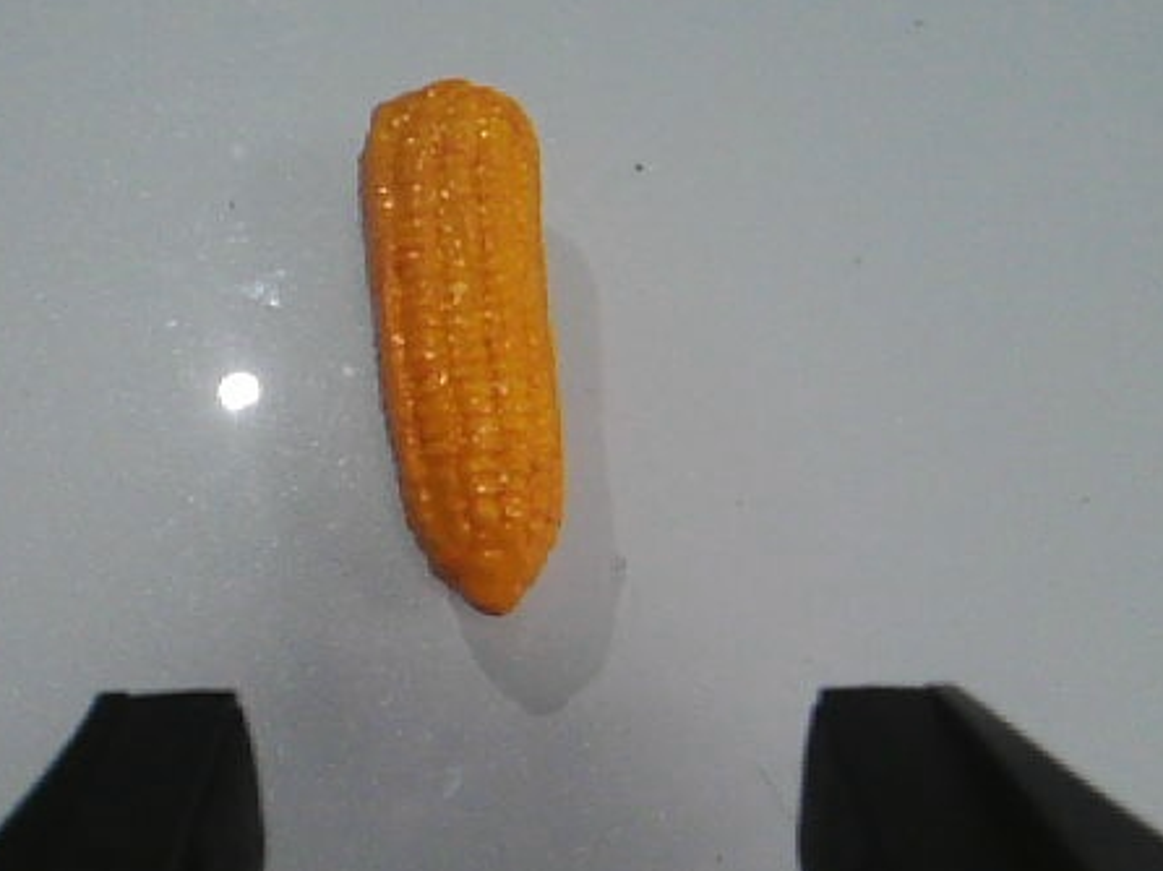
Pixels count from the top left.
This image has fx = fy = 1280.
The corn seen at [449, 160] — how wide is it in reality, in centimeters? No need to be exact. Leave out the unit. 4
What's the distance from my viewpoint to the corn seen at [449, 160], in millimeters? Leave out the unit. 302
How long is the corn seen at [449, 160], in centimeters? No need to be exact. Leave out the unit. 13
